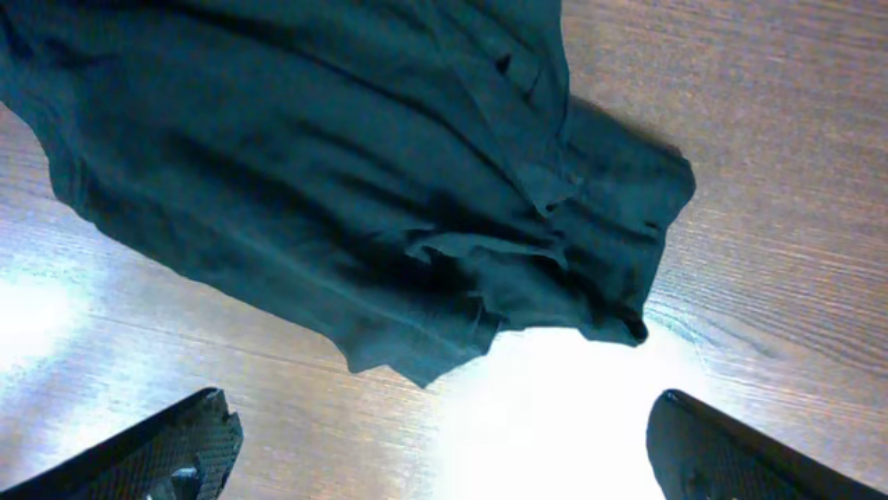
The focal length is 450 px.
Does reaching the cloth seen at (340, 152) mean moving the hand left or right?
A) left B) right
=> A)
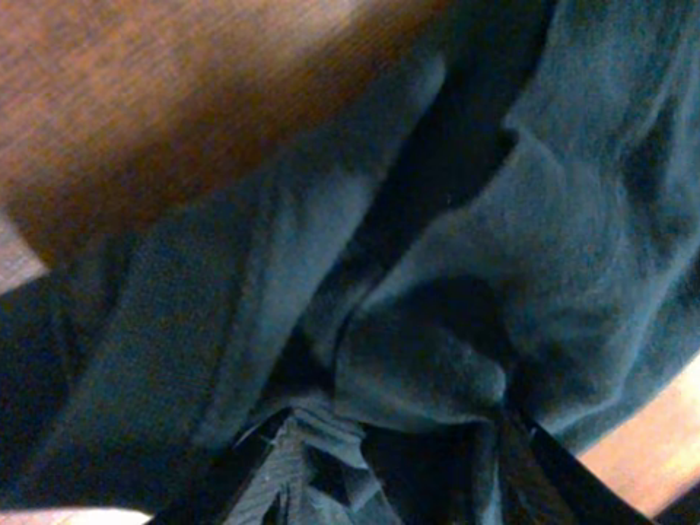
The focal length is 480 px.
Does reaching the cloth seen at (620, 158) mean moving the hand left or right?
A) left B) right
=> B)
